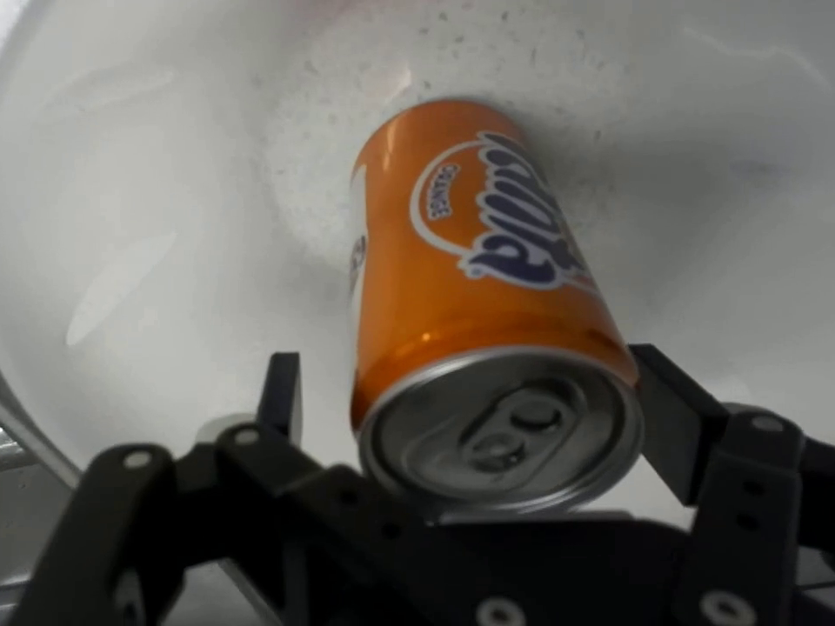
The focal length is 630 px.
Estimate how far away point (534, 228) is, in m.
0.132
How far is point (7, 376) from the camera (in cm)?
13.8
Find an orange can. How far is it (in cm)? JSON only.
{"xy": [467, 236], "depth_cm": 13.0}
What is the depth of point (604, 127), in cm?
19.1
